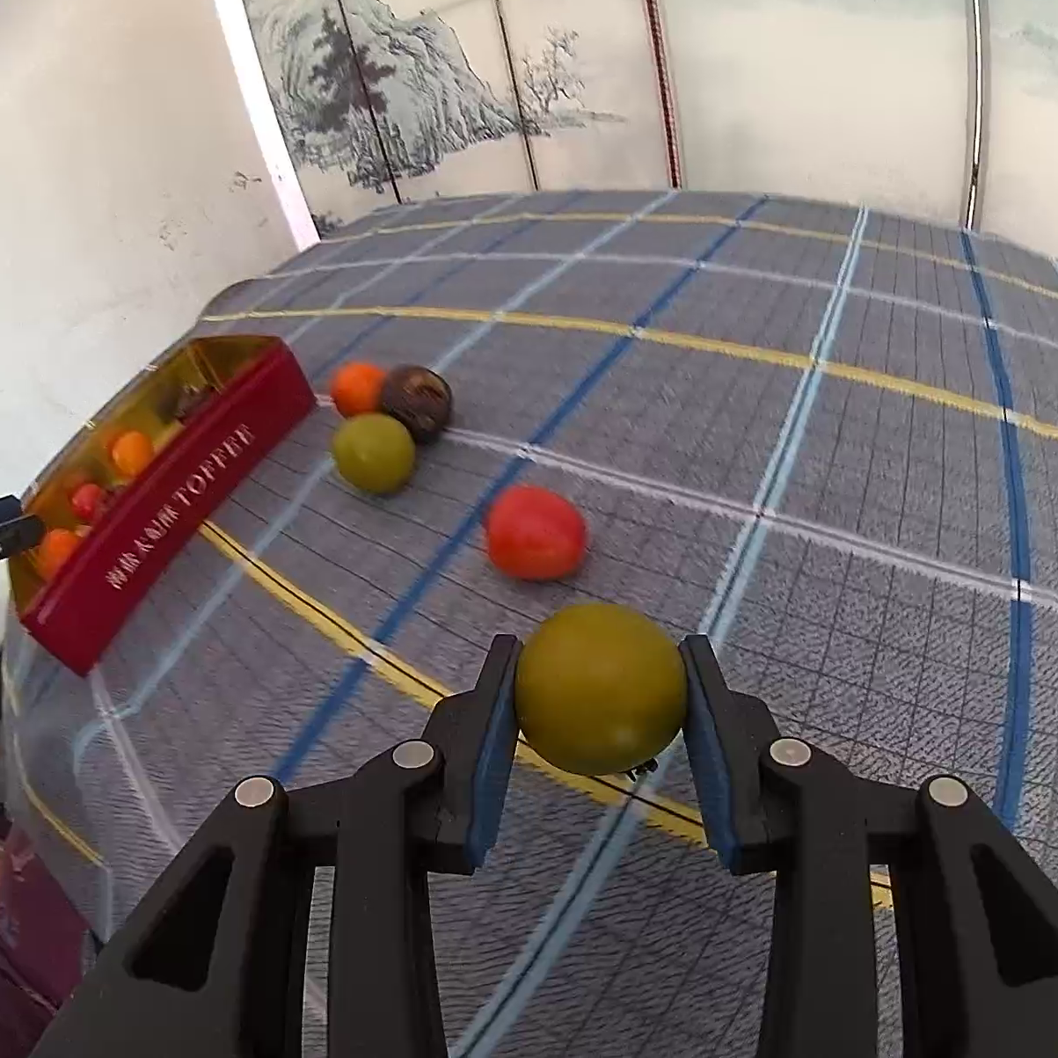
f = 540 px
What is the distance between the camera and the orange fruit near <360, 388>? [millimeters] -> 247 mm
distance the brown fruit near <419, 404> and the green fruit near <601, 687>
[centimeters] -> 18.4 cm
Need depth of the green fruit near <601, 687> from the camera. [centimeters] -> 9.7 cm
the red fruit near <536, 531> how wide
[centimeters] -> 3.5 cm
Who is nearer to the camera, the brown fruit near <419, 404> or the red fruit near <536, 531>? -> the red fruit
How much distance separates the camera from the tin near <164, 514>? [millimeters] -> 219 mm
